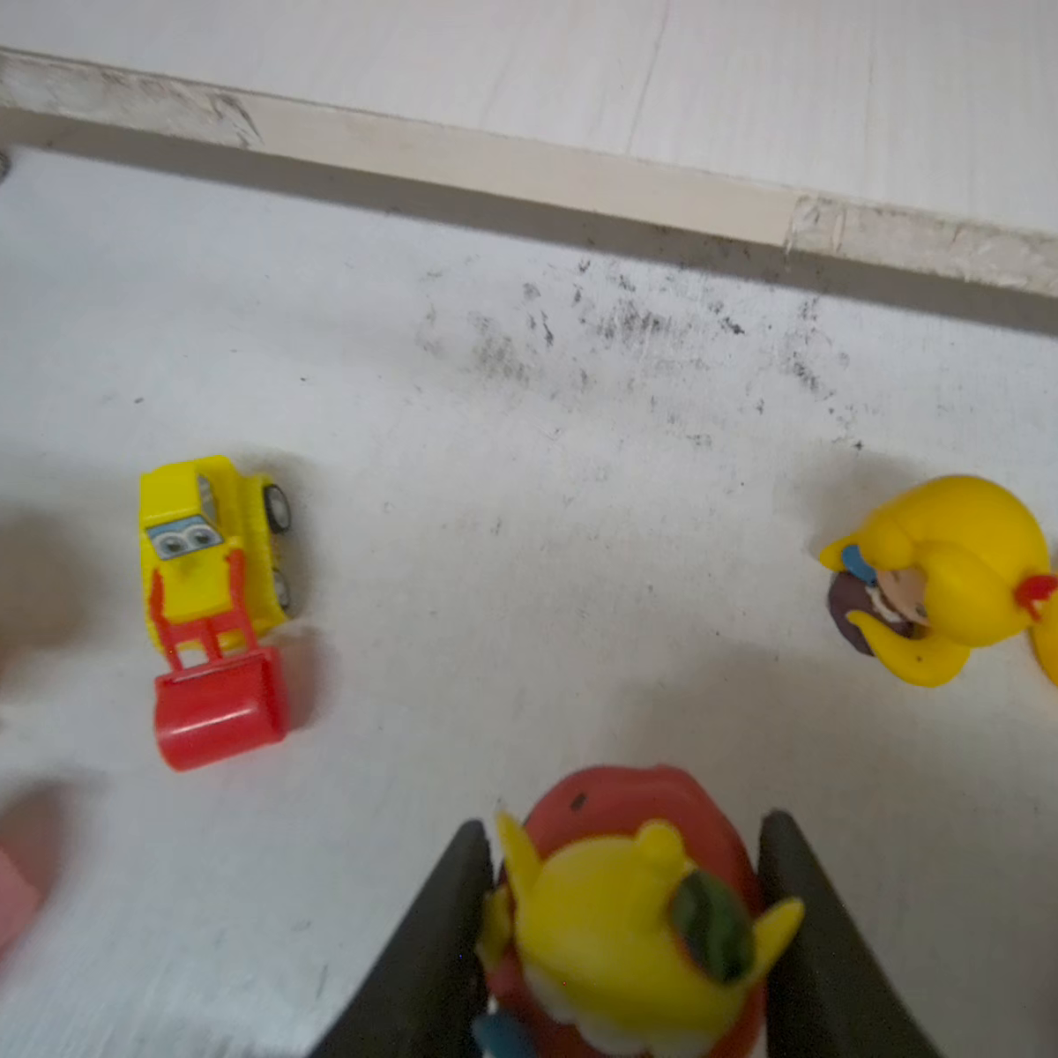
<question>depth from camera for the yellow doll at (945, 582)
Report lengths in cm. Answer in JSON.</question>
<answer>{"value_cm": 12.2}</answer>
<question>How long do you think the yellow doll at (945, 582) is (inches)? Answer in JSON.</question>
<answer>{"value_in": 2.0}</answer>
